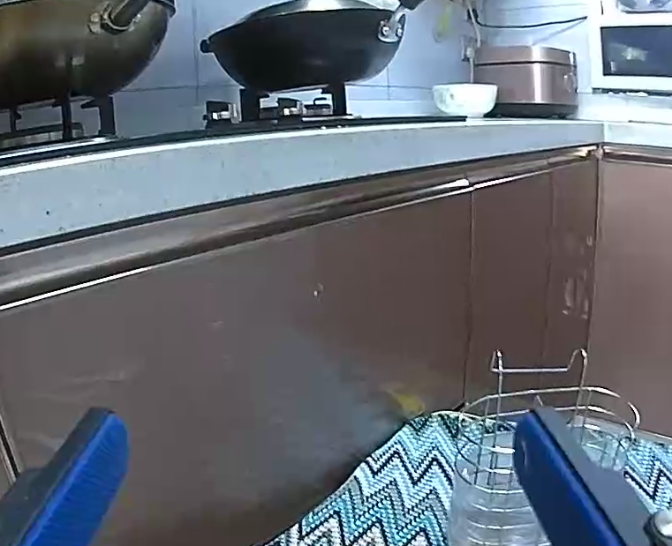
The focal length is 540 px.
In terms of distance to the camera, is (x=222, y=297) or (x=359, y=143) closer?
(x=222, y=297)

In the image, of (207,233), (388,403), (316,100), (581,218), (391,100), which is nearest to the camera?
(207,233)

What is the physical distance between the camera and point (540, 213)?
0.841 meters

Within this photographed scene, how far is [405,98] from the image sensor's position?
143.5 centimetres

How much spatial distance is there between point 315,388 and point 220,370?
117 mm

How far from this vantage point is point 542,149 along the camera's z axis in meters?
0.813

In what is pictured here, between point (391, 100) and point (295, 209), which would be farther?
point (391, 100)

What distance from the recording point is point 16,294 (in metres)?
0.286

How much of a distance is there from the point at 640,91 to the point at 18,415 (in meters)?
1.703

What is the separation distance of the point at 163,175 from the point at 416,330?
0.361 meters

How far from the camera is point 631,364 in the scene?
1123 millimetres

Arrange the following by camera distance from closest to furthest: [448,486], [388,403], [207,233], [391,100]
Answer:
[207,233] < [448,486] < [388,403] < [391,100]

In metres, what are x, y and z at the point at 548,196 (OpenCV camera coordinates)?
(0.358, -0.127, 0.857)

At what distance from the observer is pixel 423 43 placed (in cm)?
146.5

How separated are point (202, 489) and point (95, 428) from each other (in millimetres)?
353

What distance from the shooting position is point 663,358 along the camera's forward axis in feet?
3.489

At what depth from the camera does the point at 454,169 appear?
0.618 metres

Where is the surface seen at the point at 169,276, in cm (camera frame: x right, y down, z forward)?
(-11.5, 0.3, 36.6)

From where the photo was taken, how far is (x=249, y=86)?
80.6 centimetres

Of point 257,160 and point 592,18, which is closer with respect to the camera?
point 257,160

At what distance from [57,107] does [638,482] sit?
0.766m

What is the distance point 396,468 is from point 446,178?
32.6 centimetres

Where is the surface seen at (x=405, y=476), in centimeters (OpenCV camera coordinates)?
(7.2, 20.8, 52.5)
